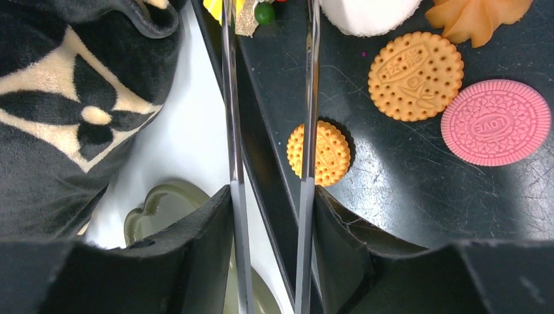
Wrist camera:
Input: What depth would a depth sensor at the camera report for the orange pastry at (470, 19)? Roughly is fine.
Output: 13 cm
Input: How far should you strafe to line up with the white donut at (364, 17)? Roughly is fine.
Output: Right: 5 cm
Input: In the direction the gripper is pointing, how far off is the white donut at (364, 17)? Roughly is fine.
Output: 6 cm
Input: By how much, and which way, is the orange pastry at (470, 19) off to the side of the gripper? Roughly is fine.
Output: Right: 9 cm
